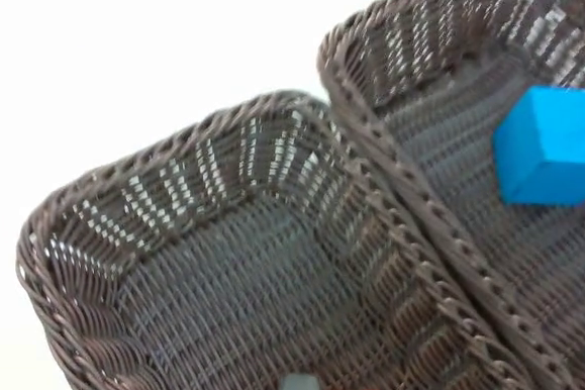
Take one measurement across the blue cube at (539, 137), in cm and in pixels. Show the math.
Real span ≈ 7.1 cm
Opposite edges: (539, 86), (539, 204)
Span in the image = 204 − 86 = 118 px
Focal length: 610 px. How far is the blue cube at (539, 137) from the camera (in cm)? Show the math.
Depth = focal length × real span / span in the image = 610 × 7.1 / 118 = 36.7 cm
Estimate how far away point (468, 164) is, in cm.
39.4
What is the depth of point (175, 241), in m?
0.371
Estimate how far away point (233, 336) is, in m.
0.355
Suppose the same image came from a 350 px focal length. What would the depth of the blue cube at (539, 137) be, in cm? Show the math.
Depth = focal length × real span / span in the image = 350 × 7.1 / 118 = 21.1 cm
